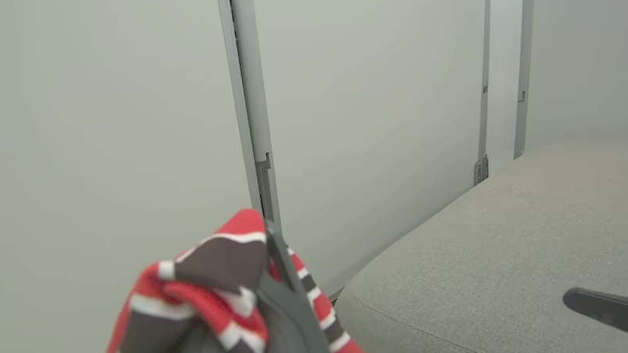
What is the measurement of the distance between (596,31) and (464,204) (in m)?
0.817

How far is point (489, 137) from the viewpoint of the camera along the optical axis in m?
1.549

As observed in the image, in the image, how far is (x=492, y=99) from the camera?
1500 millimetres

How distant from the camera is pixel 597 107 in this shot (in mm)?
1262

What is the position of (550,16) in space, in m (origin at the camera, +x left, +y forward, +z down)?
(-0.719, 1.290, -0.486)

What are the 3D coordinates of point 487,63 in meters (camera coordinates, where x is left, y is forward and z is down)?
(-0.608, 1.469, -0.398)

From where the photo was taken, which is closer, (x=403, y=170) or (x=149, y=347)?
(x=149, y=347)

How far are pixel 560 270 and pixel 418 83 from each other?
2.497ft

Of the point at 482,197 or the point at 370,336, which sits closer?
the point at 370,336

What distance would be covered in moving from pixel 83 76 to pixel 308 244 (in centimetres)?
59.7

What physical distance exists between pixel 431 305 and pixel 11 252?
0.563 meters

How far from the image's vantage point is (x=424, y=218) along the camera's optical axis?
1.346 metres

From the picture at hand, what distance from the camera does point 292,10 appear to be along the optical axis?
77.8 centimetres

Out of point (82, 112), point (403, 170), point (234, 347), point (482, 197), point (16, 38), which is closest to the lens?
point (234, 347)

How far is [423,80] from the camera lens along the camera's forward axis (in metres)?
1.198

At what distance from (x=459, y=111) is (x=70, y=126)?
48.95 inches

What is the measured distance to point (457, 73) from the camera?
1354 mm

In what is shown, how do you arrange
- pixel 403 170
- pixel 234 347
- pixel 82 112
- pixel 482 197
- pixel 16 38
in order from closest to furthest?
pixel 234 347
pixel 16 38
pixel 82 112
pixel 482 197
pixel 403 170

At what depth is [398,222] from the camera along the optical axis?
1220 mm

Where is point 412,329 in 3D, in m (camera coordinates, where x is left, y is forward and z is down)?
(-0.127, 0.501, 0.197)

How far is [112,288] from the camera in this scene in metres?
0.561

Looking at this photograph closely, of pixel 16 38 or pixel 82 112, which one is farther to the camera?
pixel 82 112

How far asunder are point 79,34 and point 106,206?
0.245 m
